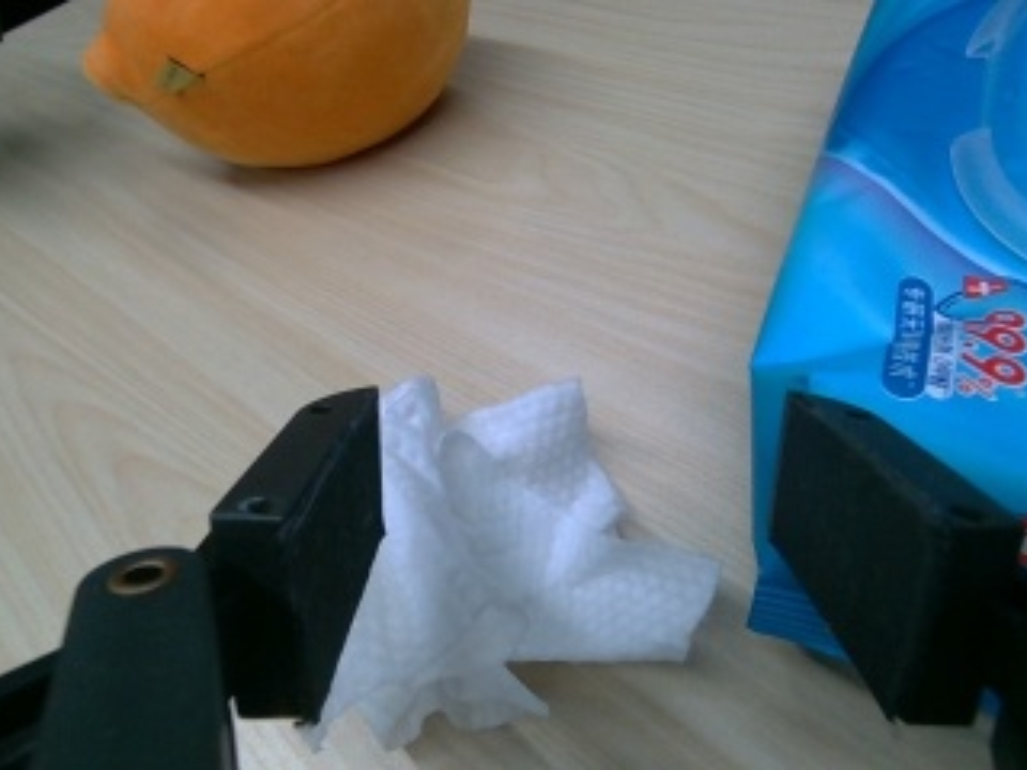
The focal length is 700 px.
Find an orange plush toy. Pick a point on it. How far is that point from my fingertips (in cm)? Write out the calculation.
Where the fingertips would meet: at (564, 425), depth ≈ 11.2 cm
Orange plush toy: at (287, 81), depth ≈ 24.9 cm
Forward = object depth − fingertip depth = 24.9 − 11.2 = 13.7 cm
Right of the fingertips ≈ -8.8 cm
Down from the fingertips ≈ -11.5 cm
Straight-line distance = √(forward² + right² + down²) = √(13.7² + (-8.8)² + (-11.5)²) = 19.9 cm
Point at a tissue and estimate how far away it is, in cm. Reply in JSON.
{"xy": [489, 601], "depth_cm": 13.4}
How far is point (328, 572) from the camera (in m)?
0.08
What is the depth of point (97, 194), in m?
0.32
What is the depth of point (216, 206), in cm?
29.6
